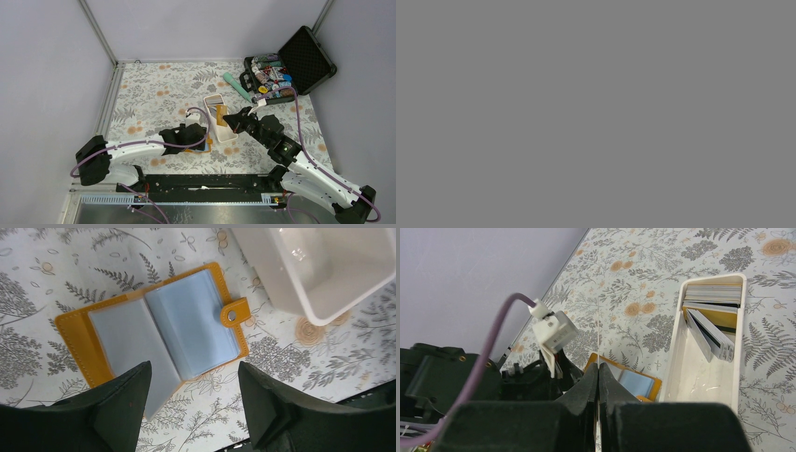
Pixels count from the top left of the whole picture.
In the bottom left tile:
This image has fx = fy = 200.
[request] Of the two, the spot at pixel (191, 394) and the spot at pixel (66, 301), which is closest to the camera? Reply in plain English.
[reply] The spot at pixel (66, 301) is nearer the lens.
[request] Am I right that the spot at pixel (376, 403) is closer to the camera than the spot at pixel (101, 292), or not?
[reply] nope
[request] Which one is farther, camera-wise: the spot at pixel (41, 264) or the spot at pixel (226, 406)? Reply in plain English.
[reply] The spot at pixel (226, 406) is further away.
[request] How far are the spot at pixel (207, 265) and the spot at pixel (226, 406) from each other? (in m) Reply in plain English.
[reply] Straight line: 0.157 meters.
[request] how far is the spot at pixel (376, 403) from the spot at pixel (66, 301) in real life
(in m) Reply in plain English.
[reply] Looks like 0.395 meters.
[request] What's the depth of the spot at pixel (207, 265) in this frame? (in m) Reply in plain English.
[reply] Around 0.199 meters.
